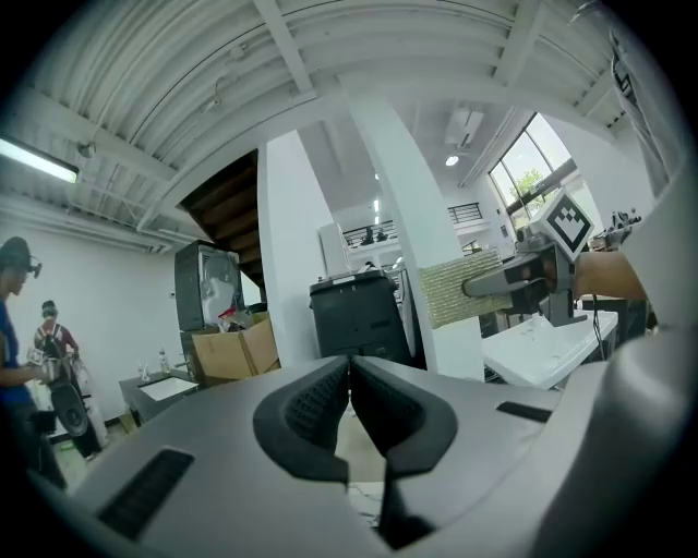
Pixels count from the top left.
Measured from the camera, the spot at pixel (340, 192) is 566 centimeters away.
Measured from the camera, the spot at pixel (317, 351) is 131 centimeters away.
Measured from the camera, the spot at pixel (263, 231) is 110 centimeters away.
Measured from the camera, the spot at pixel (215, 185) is 158 centimeters away.
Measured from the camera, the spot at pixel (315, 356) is 125 centimeters away.
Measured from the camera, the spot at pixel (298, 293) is 128 centimeters away.
